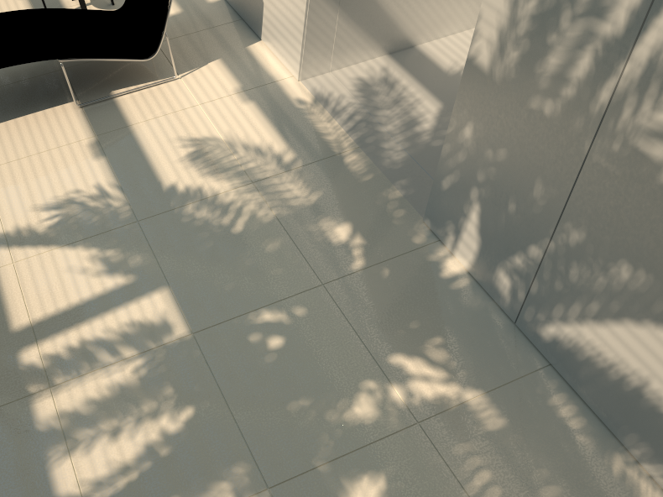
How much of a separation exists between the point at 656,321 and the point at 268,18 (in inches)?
172

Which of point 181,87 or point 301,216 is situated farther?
point 181,87

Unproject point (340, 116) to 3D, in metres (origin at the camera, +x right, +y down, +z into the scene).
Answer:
(0.07, -0.97, 5.72)

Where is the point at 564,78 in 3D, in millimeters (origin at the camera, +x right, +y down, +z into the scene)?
(1064, -761, 3527)

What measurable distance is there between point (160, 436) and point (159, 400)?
0.23 metres

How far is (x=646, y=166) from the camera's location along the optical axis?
3157mm

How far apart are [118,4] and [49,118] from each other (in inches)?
74.9

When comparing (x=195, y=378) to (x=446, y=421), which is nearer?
(x=446, y=421)

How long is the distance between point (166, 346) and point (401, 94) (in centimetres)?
288

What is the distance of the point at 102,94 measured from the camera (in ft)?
20.2

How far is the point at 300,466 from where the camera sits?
344 centimetres

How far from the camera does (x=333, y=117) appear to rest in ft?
18.7

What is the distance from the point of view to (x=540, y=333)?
387cm

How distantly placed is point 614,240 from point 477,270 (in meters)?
1.06

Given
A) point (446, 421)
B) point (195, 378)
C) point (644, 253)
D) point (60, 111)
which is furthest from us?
point (60, 111)

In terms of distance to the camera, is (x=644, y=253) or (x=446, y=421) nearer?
(x=644, y=253)

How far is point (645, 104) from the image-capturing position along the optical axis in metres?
3.13

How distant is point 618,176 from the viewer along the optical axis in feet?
10.8

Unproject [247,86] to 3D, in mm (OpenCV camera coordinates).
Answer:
(-662, -1256, 6107)

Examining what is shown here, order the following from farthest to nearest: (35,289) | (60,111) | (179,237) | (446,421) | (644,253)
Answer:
(60,111), (179,237), (35,289), (446,421), (644,253)

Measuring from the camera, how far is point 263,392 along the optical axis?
3800mm

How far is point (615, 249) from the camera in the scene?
335 cm

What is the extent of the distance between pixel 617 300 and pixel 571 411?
0.62 meters
